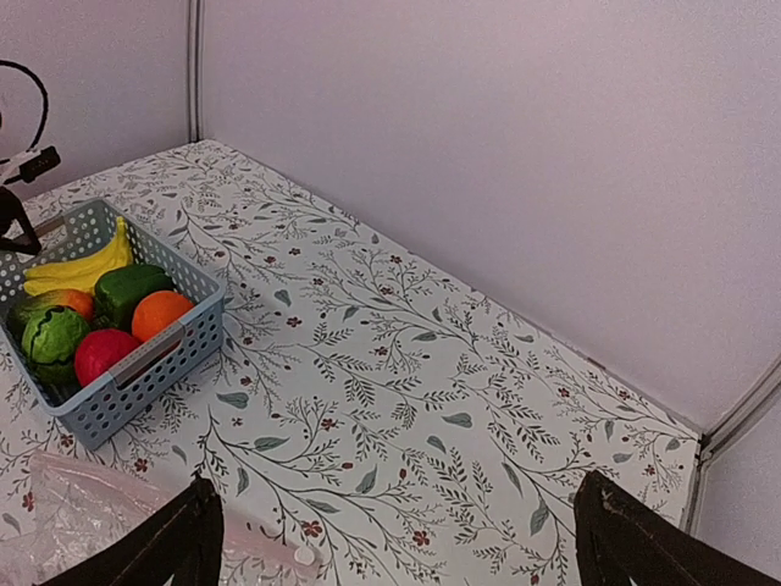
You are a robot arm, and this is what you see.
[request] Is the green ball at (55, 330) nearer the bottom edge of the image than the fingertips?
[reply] No.
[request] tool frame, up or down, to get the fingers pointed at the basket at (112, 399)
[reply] It's down.
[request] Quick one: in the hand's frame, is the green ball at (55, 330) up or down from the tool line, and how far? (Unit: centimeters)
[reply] Shift 7.3 centimeters down.
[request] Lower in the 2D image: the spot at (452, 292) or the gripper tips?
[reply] The gripper tips are lower in the 2D image.
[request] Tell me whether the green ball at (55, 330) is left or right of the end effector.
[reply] From what I can see, left.
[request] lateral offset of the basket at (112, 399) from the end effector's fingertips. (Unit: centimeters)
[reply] Should be 24.3 centimeters left.
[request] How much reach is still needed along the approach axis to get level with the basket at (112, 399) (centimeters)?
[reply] 16.7 centimeters or so.
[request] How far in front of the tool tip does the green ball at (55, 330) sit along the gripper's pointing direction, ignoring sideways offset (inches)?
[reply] 7.6 inches or so.
